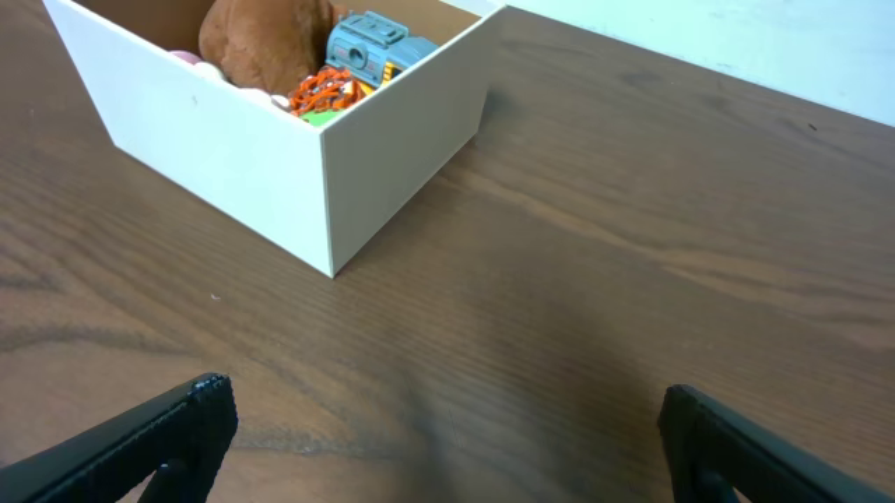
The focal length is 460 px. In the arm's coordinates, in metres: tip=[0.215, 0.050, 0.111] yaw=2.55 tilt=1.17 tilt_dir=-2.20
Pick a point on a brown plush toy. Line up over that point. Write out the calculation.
Brown plush toy: pixel (262, 35)
Where the gripper would land: below the picture
Offset right in the picture ≈ -0.115 m
Offset up in the picture ≈ 0.258 m
Picture right, in the arm's axes = (cos(yaw), sin(yaw)) = (cos(2.55), sin(2.55)) = (-0.830, 0.558)
Picture up, in the arm's axes = (-sin(yaw), cos(yaw)) = (-0.558, -0.830)
Move = offset right × picture right + offset up × picture up = -0.115 × (-0.830, 0.558) + 0.258 × (-0.558, -0.830) = (-0.049, -0.278) m
New position = tip + move = (0.215, 0.050) + (-0.049, -0.278) = (0.166, -0.228) m
Length of the move = √((-0.049)² + (-0.278)²) = 0.282 m
Already lined up (within 0.02 m)? 0.282 ≥ 0.02, so no
